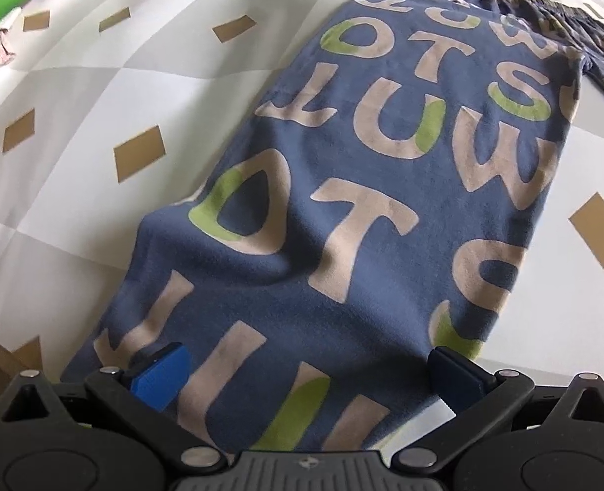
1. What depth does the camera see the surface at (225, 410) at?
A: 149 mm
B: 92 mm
A
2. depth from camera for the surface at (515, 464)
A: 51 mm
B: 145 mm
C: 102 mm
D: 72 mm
A
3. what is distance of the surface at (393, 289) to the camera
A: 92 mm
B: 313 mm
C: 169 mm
C
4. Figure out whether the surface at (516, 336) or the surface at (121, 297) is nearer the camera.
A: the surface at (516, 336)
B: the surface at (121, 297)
A
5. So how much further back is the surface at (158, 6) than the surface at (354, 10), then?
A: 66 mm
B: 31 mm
A
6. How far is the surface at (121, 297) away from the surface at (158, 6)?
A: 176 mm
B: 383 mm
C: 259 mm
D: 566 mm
B
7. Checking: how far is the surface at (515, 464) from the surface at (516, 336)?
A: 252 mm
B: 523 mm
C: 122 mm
C
